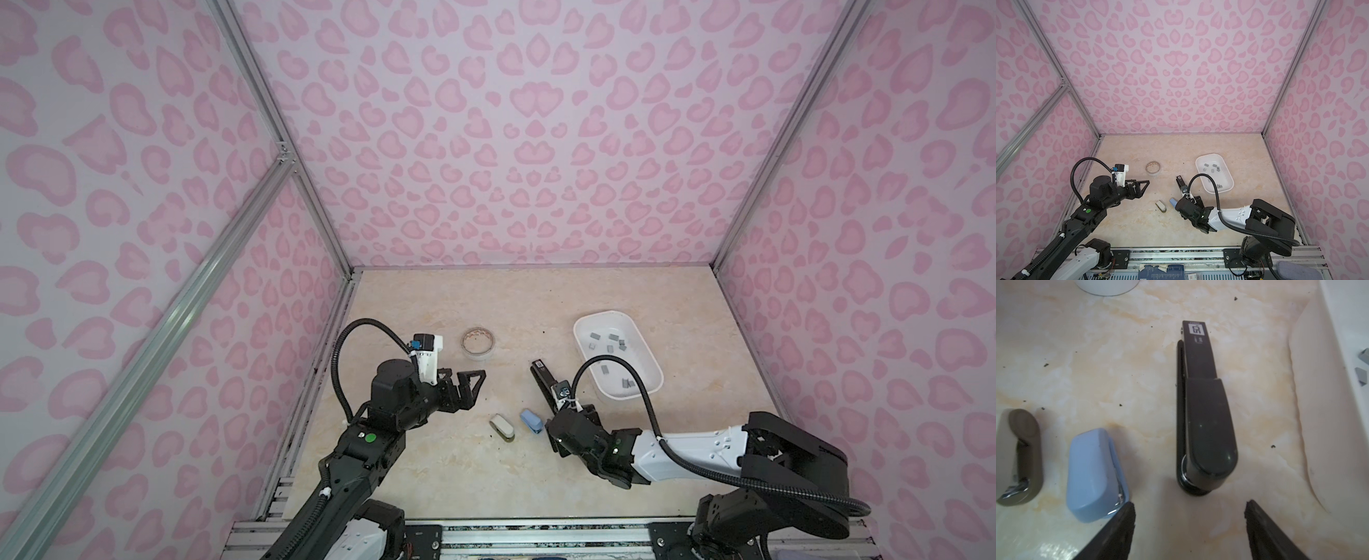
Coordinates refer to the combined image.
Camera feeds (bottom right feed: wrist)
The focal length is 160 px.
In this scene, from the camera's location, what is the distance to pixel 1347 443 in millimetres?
108

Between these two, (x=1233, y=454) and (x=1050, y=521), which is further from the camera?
(x=1050, y=521)

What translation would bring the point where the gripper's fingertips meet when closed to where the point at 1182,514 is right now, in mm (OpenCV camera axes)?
(-3, 20, 31)

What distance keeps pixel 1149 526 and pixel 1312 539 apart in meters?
0.133

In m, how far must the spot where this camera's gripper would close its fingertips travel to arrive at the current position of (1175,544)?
0.045

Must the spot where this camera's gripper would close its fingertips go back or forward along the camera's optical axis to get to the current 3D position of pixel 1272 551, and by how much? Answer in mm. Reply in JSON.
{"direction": "back", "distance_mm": 32}

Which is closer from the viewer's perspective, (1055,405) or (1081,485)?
(1081,485)

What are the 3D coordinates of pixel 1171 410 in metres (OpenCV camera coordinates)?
(-0.011, -0.009, 0.157)

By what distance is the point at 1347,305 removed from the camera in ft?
0.587

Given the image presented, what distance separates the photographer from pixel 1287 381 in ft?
0.578

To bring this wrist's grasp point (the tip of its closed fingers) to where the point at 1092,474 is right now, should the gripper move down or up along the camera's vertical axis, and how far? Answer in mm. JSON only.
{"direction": "up", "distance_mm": 19}

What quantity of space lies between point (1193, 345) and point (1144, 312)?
115 mm

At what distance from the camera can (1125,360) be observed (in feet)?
0.574

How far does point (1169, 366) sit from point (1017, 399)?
0.481 feet

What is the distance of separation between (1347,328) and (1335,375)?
149 mm

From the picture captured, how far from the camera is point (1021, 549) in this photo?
0.115 m

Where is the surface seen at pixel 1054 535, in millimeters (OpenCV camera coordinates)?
(-93, 79, 118)

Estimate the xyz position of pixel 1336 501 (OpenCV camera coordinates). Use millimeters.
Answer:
(126, 63, 122)

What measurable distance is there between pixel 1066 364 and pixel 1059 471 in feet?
0.337

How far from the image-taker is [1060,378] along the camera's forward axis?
0.536 feet

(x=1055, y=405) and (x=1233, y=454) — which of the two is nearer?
(x=1233, y=454)

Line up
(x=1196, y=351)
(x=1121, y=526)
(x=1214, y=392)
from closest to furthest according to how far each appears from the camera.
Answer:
(x=1121, y=526), (x=1214, y=392), (x=1196, y=351)

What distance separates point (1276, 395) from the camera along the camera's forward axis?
16.8cm

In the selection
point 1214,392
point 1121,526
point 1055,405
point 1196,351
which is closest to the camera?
point 1121,526

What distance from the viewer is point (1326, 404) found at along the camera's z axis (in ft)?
0.417

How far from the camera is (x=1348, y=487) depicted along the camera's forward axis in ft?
0.355

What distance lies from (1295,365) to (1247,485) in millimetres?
143
